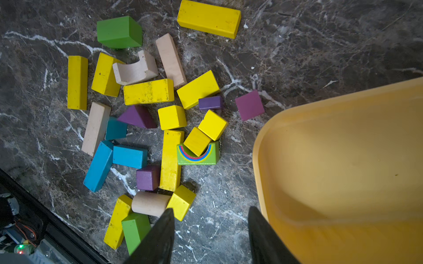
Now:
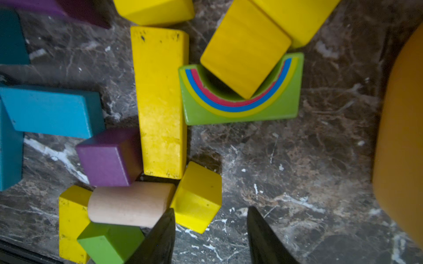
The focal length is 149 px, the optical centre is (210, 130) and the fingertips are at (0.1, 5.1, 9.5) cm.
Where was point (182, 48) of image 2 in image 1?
[180, 137]
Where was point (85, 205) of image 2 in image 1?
[128, 203]
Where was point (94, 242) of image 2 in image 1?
[129, 223]
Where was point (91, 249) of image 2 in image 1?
[126, 228]
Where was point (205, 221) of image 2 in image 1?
[182, 213]
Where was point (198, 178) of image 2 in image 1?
[182, 191]
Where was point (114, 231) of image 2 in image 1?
[139, 219]
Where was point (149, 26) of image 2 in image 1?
[170, 130]
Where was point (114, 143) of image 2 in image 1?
[150, 170]
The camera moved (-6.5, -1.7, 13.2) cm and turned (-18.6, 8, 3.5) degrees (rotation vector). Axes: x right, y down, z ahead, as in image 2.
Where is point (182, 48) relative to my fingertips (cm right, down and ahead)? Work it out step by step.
Match in image 1: (180, 137)
Lens distortion: small, but non-square pixels can throw off triangulation
Depth ≈ 8.0 cm
Right of the camera ≈ -1.5 cm
Down from the camera ≈ -4.1 cm
Offset = (right, down, depth) - fingertips = (-1.5, -4.1, 8.0) - (0.1, 5.1, 9.5) = (-1.6, -9.2, -1.5) cm
Between the fingers? no
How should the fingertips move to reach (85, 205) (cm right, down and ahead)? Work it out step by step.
Match in image 1: (128, 203)
Lens distortion: small
With the camera's turn undone = (128, 203) rotated by (18.6, -8, -3.5) degrees = (112, 158)
Shift in y = 158 - 205 = -47 px
Pixels from centre = 158 - 130 = 28 px
Depth = (focal length · move down - pixels from centre · move ahead) / shift = (149 · (-1.7) - 28 · 13.2) / (-47) = (-253.3 - 369.6) / (-47) = -622.9 / (-47) = 13.3 cm
Right of the camera ≈ -11.3 cm
Down from the camera ≈ 6.2 cm
Offset = (right, down, depth) - fingertips = (-11.3, 6.2, 13.3) - (0.1, 5.1, 9.5) = (-11.4, 1.1, 3.8) cm
Between the fingers? no
